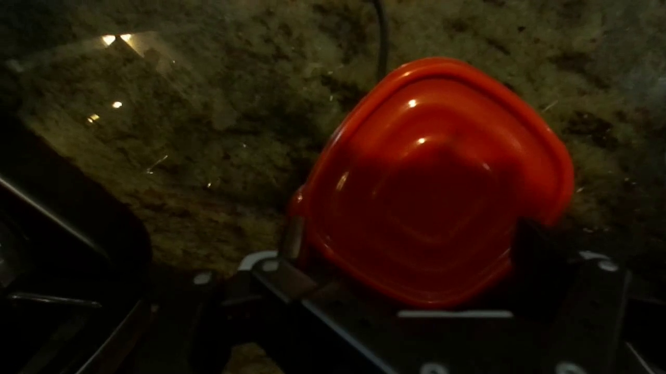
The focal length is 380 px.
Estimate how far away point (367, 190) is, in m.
0.251
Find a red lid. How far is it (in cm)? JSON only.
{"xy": [445, 161], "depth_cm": 24.4}
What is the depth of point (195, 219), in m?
0.278
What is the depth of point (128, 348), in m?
0.211
